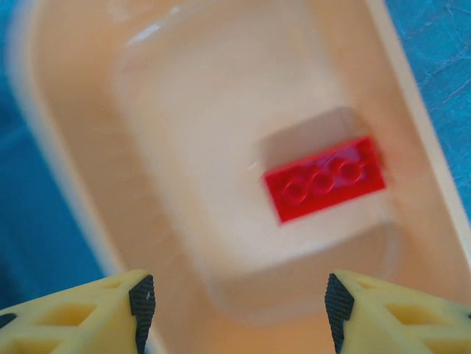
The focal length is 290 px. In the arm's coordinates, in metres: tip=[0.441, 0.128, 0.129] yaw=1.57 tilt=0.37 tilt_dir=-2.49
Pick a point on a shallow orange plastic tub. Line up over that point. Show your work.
Shallow orange plastic tub: at (73, 162)
Going straight down, the gripper lands at: (270, 210)
Gap right in the picture: about -0.098 m
Gap up in the picture: about 0.032 m
Picture right, in the arm's axes = (cos(yaw), sin(yaw)) = (cos(1.57), sin(1.57)) = (0.001, 1.000)
Picture up, in the arm's axes = (-sin(yaw), cos(yaw)) = (-1.000, 0.001)
Move = gap right * picture right + gap up * picture up = -0.098 * (0.001, 1.000) + 0.032 * (-1.000, 0.001) = (-0.032, -0.098) m
Target = tip + move = (0.441, 0.128) + (-0.032, -0.098) = (0.409, 0.030) m
Length of the move = sqrt((-0.032)^2 + (-0.098)^2) = 0.103 m
Already lined up (within 0.02 m)? 0.103 >= 0.02, so no
